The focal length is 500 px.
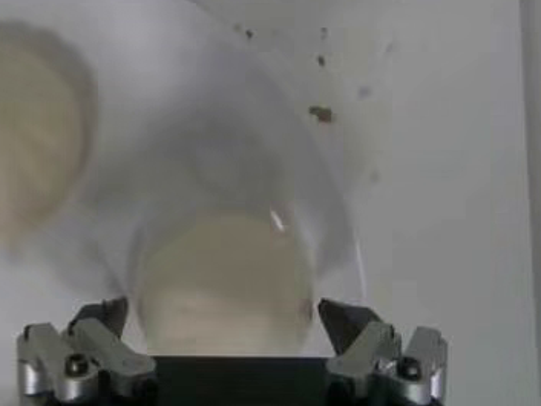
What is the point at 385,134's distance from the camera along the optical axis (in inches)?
11.69

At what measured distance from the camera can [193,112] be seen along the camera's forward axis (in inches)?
9.36

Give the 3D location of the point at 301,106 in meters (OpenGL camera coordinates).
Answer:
(0.016, 0.052, -0.274)

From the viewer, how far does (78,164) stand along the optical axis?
0.712 feet

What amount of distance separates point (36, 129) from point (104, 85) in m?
0.037

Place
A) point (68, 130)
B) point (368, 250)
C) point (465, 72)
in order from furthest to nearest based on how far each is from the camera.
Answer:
point (465, 72) > point (368, 250) > point (68, 130)

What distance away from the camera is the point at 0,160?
0.203 meters

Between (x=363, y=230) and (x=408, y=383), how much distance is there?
13.9cm

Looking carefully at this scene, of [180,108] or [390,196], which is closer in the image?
[180,108]

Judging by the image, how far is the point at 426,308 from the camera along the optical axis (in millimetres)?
304

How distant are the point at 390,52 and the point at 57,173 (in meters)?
0.200

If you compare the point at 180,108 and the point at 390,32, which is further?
the point at 390,32

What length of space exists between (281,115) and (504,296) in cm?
18.8

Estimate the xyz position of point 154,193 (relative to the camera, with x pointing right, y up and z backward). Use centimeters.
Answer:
(-5.6, 0.4, -23.3)

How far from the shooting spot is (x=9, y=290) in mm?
205

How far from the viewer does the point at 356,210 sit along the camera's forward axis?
286 millimetres

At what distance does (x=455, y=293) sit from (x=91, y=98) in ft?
0.770

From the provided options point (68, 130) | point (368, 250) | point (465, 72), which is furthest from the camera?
point (465, 72)

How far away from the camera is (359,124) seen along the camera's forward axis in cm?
28.9

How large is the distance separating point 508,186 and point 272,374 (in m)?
0.238

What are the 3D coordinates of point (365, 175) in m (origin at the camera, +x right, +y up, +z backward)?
(0.052, 0.016, -0.290)

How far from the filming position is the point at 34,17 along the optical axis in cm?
20.1
